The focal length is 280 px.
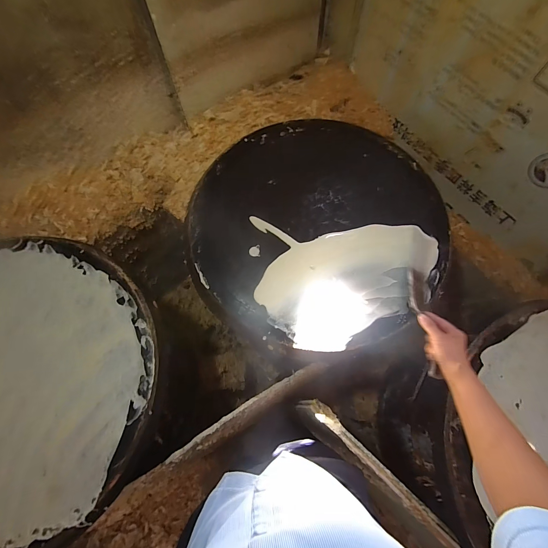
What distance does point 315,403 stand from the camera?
648mm

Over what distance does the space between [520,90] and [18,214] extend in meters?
1.315

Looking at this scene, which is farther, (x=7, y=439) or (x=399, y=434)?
(x=399, y=434)

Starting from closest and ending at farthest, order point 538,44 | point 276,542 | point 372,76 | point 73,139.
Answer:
point 276,542 → point 538,44 → point 73,139 → point 372,76

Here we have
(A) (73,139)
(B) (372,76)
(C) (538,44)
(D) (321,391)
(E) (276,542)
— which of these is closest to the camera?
(E) (276,542)

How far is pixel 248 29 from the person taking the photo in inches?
33.77

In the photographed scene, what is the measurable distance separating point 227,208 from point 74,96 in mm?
480

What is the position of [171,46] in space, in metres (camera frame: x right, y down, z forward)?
(-0.255, -0.565, 0.741)

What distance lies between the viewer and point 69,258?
65.7cm

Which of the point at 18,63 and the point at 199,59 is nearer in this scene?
the point at 18,63

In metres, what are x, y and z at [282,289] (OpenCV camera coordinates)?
(0.021, 0.036, 0.602)

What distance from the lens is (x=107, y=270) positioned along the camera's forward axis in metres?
0.645

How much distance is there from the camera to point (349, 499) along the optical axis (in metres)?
0.391

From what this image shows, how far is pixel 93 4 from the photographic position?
64.7 centimetres

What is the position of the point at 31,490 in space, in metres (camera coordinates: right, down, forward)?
(-0.427, 0.385, 0.487)

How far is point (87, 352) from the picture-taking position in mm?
576

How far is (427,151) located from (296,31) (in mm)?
587

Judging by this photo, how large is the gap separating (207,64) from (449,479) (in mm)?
1166

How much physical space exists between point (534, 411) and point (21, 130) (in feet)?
4.243

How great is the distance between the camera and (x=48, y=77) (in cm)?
68.3

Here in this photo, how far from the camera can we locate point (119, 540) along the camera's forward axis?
0.993 m

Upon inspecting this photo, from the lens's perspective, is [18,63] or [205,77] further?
[205,77]

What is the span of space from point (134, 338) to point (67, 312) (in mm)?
156
